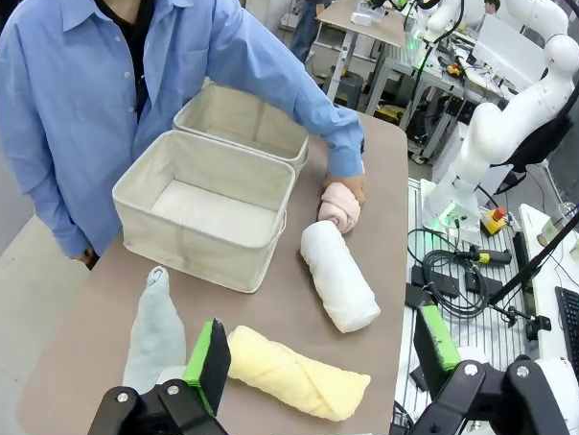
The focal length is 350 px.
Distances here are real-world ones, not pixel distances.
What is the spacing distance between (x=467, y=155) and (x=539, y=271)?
0.465 meters

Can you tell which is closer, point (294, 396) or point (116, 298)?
point (294, 396)

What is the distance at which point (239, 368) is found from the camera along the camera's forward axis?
0.464m

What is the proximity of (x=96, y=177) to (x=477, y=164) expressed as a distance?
3.216ft

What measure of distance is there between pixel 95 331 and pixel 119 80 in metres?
0.433

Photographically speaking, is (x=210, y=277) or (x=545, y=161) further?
(x=545, y=161)

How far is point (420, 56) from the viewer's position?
94.50 inches

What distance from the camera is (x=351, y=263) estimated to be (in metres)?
0.625

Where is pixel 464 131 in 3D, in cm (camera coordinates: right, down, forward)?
(126.1, -62.4, 224.0)

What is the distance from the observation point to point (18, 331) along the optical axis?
1180mm

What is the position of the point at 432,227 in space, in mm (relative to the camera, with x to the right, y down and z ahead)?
(459, 30, 1050)

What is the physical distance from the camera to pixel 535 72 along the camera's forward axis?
5.576 ft

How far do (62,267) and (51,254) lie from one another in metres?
0.117

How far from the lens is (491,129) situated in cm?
80.2

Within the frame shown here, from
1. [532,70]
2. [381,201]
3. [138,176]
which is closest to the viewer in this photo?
[138,176]

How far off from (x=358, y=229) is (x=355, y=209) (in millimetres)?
68

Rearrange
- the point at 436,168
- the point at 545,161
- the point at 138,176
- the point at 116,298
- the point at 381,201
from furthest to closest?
the point at 545,161
the point at 436,168
the point at 381,201
the point at 138,176
the point at 116,298

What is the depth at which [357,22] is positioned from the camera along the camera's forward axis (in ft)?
6.976

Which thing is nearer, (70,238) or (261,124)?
(70,238)

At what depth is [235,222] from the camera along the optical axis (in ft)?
2.350

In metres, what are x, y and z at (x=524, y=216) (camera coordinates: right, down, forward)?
(0.882, -0.007, 1.096)

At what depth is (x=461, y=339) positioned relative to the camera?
80.7cm

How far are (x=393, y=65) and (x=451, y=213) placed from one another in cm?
159.6
